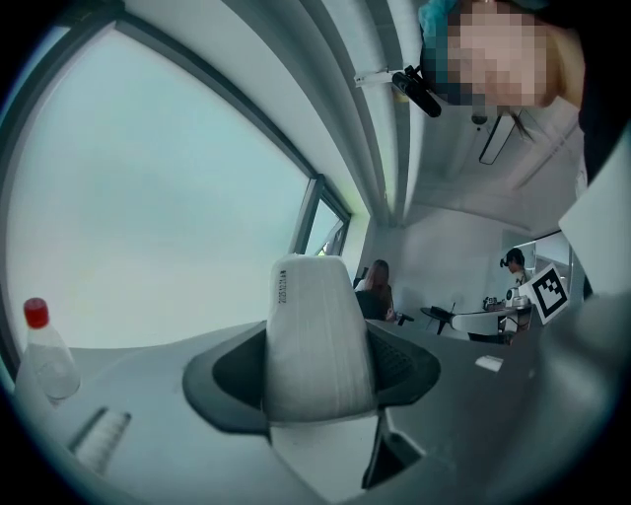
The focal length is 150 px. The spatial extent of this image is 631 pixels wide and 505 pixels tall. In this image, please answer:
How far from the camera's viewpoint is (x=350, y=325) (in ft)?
0.271

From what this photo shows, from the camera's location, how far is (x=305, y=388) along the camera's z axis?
68 mm

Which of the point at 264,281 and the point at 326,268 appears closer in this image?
the point at 326,268

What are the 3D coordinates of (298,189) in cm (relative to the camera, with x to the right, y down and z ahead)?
(-13.6, -47.4, 111.9)

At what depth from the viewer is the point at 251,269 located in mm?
904

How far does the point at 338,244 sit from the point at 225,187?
1.518m

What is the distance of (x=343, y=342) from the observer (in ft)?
0.258

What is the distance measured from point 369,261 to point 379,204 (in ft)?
3.366

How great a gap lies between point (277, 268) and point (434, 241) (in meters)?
2.885

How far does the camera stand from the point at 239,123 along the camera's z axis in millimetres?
585

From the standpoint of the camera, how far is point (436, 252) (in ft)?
6.871

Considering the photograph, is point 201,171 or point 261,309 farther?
point 261,309

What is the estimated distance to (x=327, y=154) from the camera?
34.56 inches

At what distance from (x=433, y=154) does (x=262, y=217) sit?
292.0 cm

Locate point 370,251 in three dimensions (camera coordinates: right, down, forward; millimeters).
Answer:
(916, 18, 2404)

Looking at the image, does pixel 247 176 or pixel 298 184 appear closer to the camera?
pixel 247 176

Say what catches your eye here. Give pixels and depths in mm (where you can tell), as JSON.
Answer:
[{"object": "bottle", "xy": [41, 355]}, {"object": "packet", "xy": [315, 334], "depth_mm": 81}]

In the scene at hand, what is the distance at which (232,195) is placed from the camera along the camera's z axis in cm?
68.7
